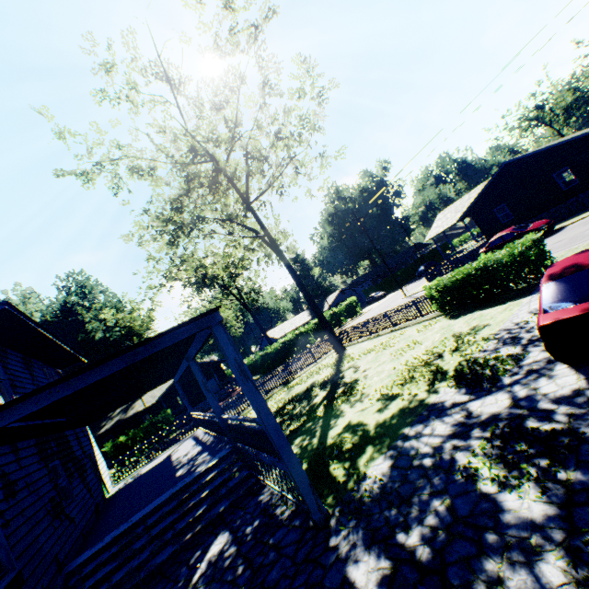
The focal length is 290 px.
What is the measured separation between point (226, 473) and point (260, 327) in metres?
45.9

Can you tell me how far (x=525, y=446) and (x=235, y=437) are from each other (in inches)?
299

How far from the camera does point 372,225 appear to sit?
7931cm

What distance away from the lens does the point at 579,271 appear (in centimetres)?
555

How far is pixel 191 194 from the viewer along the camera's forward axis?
72.6 ft

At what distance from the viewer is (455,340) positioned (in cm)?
1065

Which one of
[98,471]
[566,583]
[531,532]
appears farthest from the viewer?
[98,471]

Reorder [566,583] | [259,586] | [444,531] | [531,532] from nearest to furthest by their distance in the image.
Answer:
[566,583] < [531,532] < [444,531] < [259,586]

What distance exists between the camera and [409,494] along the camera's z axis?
4898 mm

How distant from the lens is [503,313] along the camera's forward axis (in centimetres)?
1069

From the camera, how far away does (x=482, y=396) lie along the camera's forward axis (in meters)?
6.43

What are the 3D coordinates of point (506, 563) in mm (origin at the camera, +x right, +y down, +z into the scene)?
(2286, 2901, 3174)

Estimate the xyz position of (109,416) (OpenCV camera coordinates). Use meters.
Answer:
(-27.16, 17.86, 43.12)

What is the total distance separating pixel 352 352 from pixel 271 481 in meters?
13.2

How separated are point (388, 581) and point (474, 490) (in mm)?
1717

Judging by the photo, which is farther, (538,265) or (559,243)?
(559,243)

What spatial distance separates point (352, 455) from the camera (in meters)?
7.15

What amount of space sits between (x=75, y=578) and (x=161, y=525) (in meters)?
1.94

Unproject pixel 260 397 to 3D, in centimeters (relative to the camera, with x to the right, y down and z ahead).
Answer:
(-65, 198, 569)

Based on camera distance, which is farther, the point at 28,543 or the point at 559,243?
the point at 559,243

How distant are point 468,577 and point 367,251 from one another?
77720 millimetres

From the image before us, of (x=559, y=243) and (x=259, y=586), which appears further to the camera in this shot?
(x=559, y=243)

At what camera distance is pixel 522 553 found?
3182 mm
